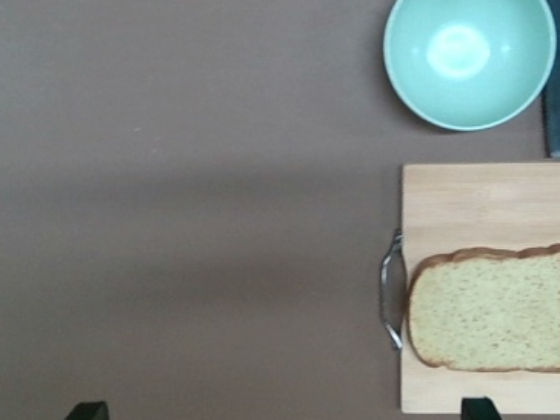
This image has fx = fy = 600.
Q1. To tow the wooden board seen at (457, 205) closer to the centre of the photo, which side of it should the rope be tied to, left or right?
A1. left

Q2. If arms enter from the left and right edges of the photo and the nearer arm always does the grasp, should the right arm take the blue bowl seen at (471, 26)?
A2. yes

